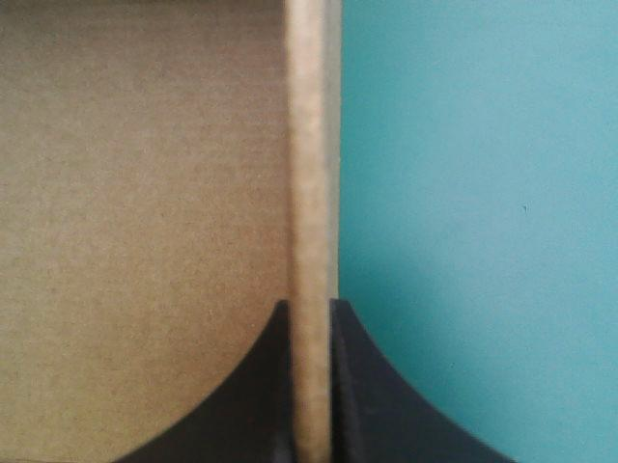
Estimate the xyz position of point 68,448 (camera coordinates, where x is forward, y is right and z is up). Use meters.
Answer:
(0.176, -0.088, -0.087)

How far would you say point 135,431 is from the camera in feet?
0.565

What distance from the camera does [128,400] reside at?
0.557ft

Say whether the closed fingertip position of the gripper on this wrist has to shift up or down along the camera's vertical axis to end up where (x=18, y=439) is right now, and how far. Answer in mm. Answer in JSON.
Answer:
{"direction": "down", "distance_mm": 54}

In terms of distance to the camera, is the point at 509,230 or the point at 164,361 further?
the point at 509,230

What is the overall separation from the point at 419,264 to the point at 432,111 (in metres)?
0.129

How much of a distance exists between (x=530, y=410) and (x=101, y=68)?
1.039 ft

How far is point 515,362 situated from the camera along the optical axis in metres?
0.323

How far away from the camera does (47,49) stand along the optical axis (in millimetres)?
160

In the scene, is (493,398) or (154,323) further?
(493,398)

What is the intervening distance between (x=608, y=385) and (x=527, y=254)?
0.095m

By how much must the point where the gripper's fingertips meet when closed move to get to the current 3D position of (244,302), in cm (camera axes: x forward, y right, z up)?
(3.9, -2.3, 0.1)

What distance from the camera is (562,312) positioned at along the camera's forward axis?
0.325 meters

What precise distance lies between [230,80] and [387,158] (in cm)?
25.6

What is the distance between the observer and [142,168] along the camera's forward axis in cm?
16.0

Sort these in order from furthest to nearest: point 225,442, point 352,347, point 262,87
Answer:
point 262,87, point 352,347, point 225,442

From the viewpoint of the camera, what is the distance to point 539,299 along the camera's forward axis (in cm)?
33.1

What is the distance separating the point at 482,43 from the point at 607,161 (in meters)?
0.137

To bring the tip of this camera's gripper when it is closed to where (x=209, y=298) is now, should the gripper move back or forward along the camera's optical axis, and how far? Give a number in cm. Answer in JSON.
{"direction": "forward", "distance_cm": 4.0}

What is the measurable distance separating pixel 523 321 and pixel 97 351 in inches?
10.83

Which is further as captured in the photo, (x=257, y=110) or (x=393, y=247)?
(x=393, y=247)

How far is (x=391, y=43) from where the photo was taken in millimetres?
426

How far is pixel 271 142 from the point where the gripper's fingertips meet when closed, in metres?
0.064

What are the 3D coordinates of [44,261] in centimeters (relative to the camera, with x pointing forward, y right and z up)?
(16.8, -9.2, -1.8)

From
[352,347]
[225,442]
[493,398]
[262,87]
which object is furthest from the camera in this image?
[493,398]

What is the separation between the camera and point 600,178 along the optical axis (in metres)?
0.343

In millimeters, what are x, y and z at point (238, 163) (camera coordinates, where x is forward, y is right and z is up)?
(156, -23, 15)
